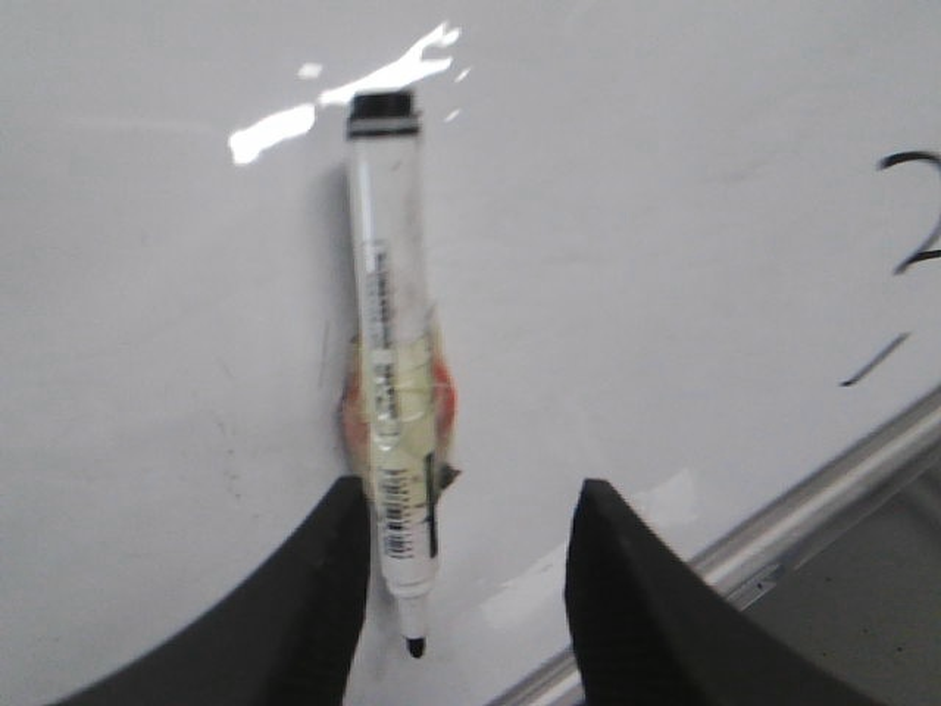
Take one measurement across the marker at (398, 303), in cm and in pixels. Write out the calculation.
True size ≈ 12.4 cm
Endpoints: (398, 91), (398, 609)
Apparent size = 609 - 91 = 518 px
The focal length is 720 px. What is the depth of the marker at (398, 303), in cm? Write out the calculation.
Depth = focal length * true size / apparent size = 720 * 12.4 / 518 = 17.2 cm
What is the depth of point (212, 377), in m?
0.17
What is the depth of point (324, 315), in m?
0.18
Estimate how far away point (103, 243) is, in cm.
15.5
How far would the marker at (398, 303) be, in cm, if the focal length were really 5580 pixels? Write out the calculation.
Depth = focal length * true size / apparent size = 5580 * 12.4 / 518 = 133.6 cm
